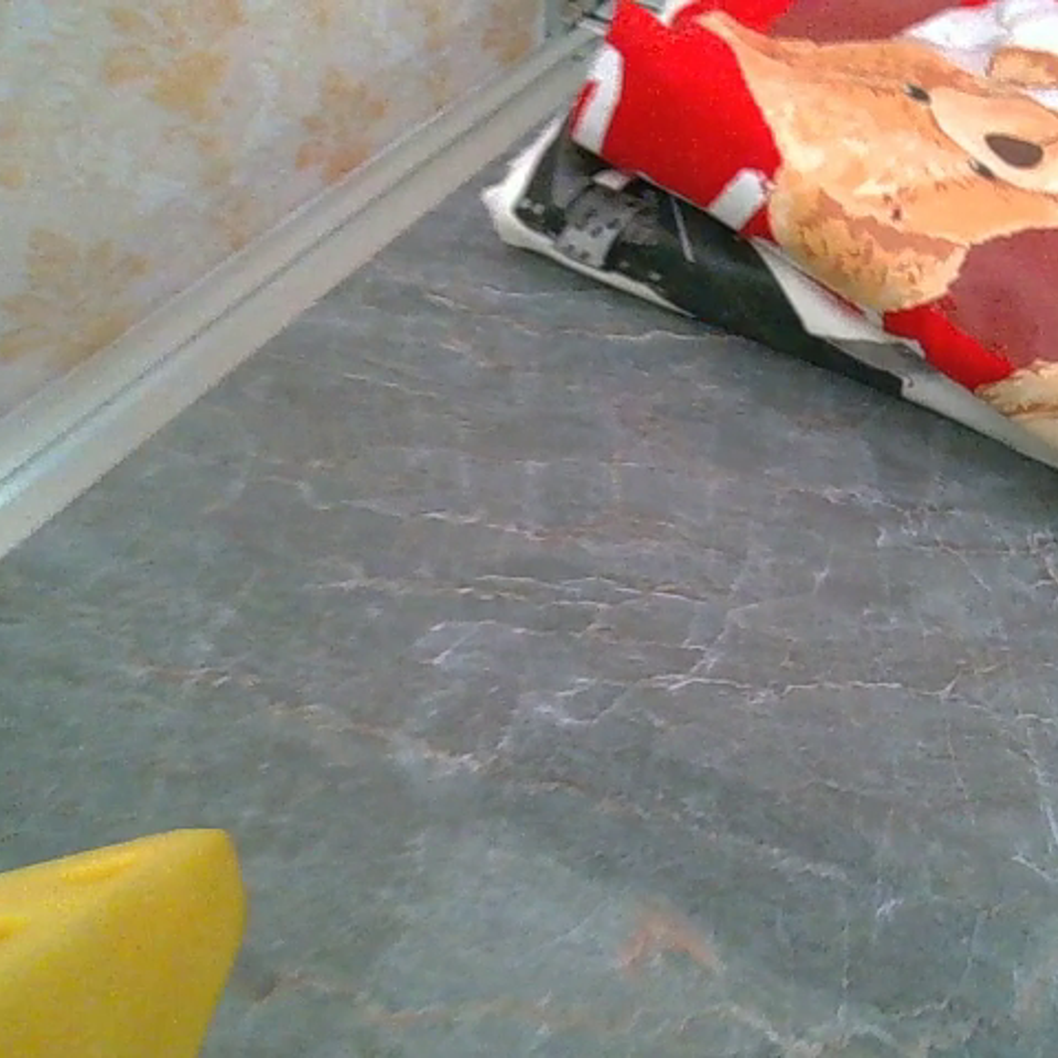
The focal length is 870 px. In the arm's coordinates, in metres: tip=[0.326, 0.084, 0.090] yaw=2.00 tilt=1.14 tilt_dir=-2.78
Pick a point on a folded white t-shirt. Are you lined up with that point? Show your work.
Folded white t-shirt: pixel (622, 221)
Going straight down, the gripper lands at: (605, 1002)
Gap right in the picture: about -0.006 m
Gap up in the picture: about 0.198 m
Picture right, in the arm's axes = (cos(yaw), sin(yaw)) = (cos(2.00), sin(2.00)) = (-0.416, 0.909)
Picture up, in the arm's axes = (-sin(yaw), cos(yaw)) = (-0.909, -0.416)
Move = gap right * picture right + gap up * picture up = -0.006 * (-0.416, 0.909) + 0.198 * (-0.909, -0.416) = (-0.177, -0.088) m
Target = tip + move = (0.326, 0.084) + (-0.177, -0.088) = (0.149, -0.004) m
Distance to move = sqrt((-0.177)^2 + (-0.088)^2) = 0.198 m
Lined up (within 0.02 m)? 0.198 >= 0.02, so no
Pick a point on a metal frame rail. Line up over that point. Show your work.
Metal frame rail: pixel (225, 287)
Going straight down, the gripper lands at: (605, 1002)
Gap right in the picture: about -0.129 m
Gap up in the picture: about 0.201 m
Picture right, in the arm's axes = (cos(yaw), sin(yaw)) = (cos(2.00), sin(2.00)) = (-0.416, 0.909)
Picture up, in the arm's axes = (-sin(yaw), cos(yaw)) = (-0.909, -0.416)
Move = gap right * picture right + gap up * picture up = -0.129 * (-0.416, 0.909) + 0.201 * (-0.909, -0.416) = (-0.129, -0.201) m
Target = tip + move = (0.326, 0.084) + (-0.129, -0.201) = (0.197, -0.117) m
Distance to move = sqrt((-0.129)^2 + (-0.201)^2) = 0.239 m
Lined up to begin with (within 0.02 m)? 0.239 >= 0.02, so no
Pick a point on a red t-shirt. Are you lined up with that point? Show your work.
Red t-shirt: pixel (997, 199)
Going straight down, the gripper lands at: (605, 1002)
Gap right in the picture: about 0.089 m
Gap up in the picture: about 0.175 m
Picture right, in the arm's axes = (cos(yaw), sin(yaw)) = (cos(2.00), sin(2.00)) = (-0.416, 0.909)
Picture up, in the arm's axes = (-sin(yaw), cos(yaw)) = (-0.909, -0.416)
Move = gap right * picture right + gap up * picture up = 0.089 * (-0.416, 0.909) + 0.175 * (-0.909, -0.416) = (-0.196, 0.008) m
Target = tip + move = (0.326, 0.084) + (-0.196, 0.008) = (0.130, 0.092) m
Distance to move = sqrt((-0.196)^2 + 0.008^2) = 0.196 m
Lined up (within 0.02 m)? 0.196 >= 0.02, so no
